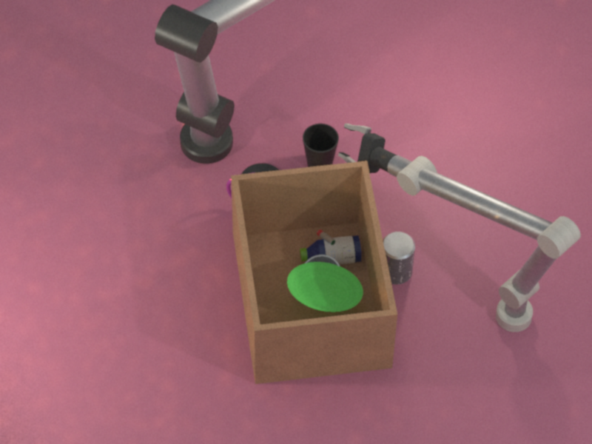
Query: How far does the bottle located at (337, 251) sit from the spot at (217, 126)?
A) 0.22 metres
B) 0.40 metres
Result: B
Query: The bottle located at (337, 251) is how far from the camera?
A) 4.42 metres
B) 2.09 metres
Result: A
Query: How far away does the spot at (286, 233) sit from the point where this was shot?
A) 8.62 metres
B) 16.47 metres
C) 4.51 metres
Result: C
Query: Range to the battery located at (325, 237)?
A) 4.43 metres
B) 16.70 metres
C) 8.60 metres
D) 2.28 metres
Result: A
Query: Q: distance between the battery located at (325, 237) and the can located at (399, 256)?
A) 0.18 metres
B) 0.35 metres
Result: A
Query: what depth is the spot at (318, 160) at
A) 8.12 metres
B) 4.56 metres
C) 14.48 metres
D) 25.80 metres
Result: B
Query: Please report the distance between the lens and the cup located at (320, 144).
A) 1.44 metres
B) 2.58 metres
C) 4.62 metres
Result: C
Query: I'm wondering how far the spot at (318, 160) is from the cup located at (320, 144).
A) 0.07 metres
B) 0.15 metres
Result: A
